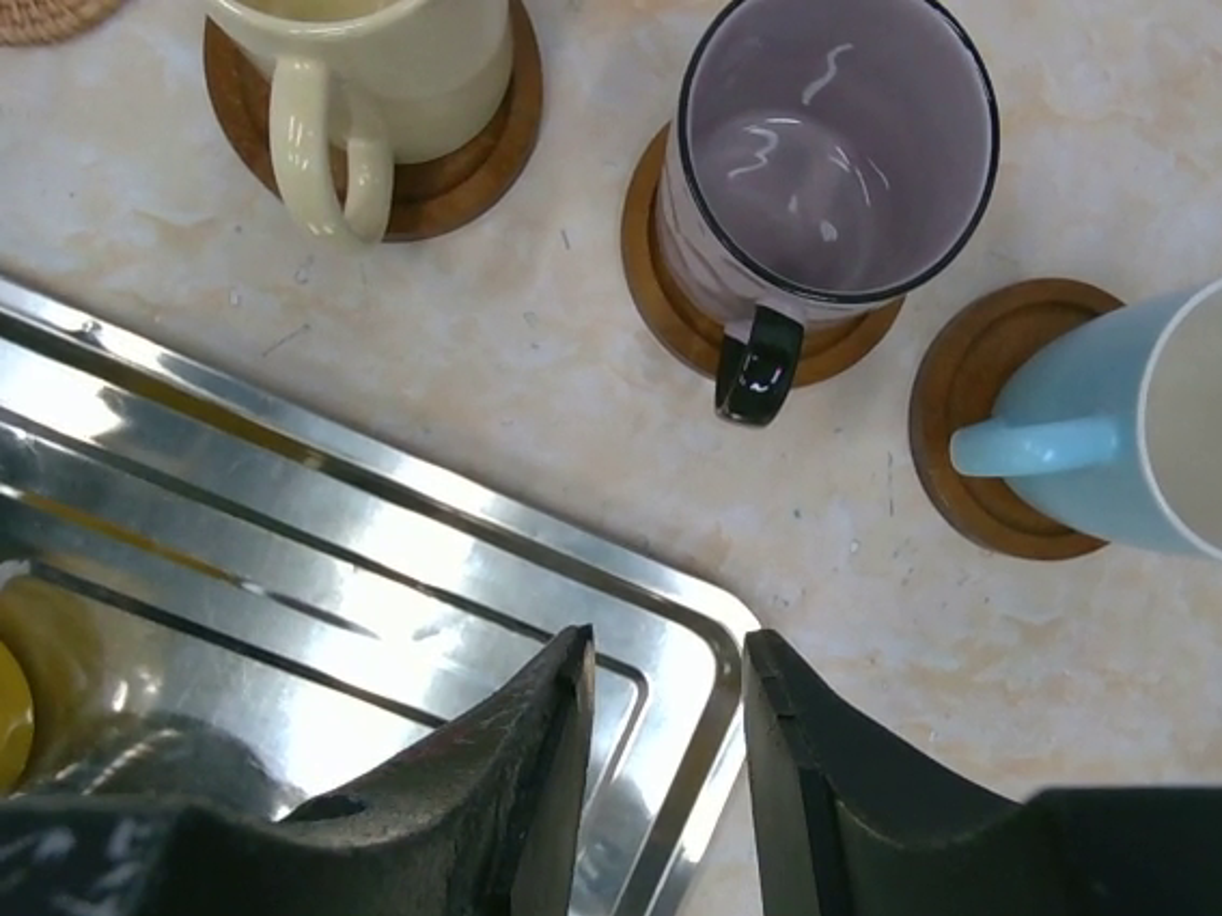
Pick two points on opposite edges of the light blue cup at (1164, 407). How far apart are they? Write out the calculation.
Real size: about 7.1 cm
Opposite edges: (1164, 296), (1164, 550)
Size in the image = 550 - 296 = 254 px
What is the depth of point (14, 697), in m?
0.272
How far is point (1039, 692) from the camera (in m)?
0.344
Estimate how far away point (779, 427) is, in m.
0.321
